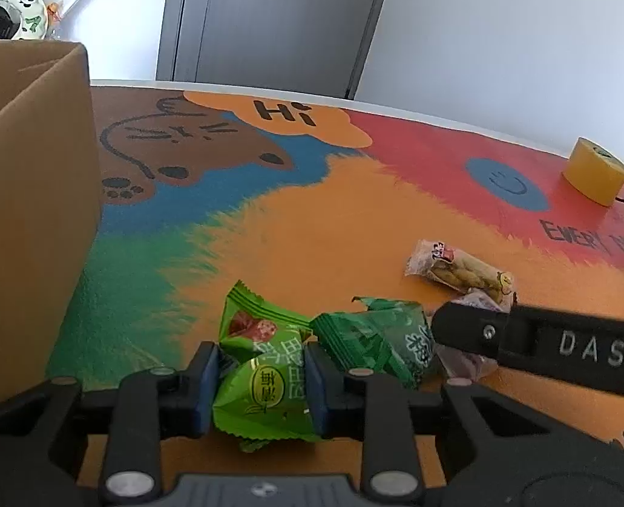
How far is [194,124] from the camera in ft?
1.045

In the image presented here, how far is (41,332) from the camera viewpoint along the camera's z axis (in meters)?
0.115

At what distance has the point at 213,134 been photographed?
1.025 ft

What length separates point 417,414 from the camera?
3.78 inches

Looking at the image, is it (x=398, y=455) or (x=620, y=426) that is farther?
(x=620, y=426)

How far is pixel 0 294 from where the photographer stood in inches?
3.52

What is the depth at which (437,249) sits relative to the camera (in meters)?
0.236

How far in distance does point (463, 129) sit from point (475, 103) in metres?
0.815

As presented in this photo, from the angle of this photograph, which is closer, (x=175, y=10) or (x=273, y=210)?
(x=273, y=210)

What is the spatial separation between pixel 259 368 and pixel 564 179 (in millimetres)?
477

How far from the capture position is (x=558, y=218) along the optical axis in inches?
14.71

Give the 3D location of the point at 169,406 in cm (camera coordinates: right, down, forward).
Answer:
(-3.2, 3.5, 9.4)

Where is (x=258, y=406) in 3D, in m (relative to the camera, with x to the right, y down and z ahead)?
(-0.015, 0.045, 0.127)

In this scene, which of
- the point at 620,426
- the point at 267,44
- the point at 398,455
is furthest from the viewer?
the point at 267,44

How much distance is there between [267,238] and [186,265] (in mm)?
49

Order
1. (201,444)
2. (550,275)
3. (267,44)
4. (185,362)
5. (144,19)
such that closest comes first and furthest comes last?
(201,444), (185,362), (550,275), (144,19), (267,44)

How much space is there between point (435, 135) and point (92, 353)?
38.4 centimetres

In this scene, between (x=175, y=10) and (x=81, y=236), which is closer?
(x=81, y=236)

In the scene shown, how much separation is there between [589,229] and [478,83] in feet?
3.103

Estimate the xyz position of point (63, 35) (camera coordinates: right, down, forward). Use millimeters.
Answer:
(-913, -827, 1361)

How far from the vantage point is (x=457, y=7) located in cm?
121.8

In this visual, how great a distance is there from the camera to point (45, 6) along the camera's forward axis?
1.048 metres

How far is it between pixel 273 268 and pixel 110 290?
7.9cm
